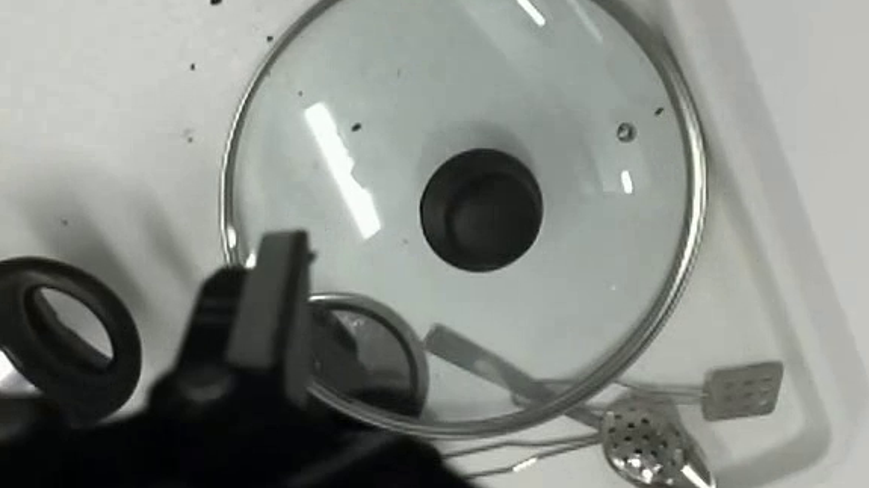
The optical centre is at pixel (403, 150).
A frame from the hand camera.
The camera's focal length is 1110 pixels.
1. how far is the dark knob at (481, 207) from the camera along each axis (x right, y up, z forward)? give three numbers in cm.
[4.0, -2.9, 52.0]
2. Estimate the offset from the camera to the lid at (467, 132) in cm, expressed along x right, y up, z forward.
[3.6, 0.8, 56.9]
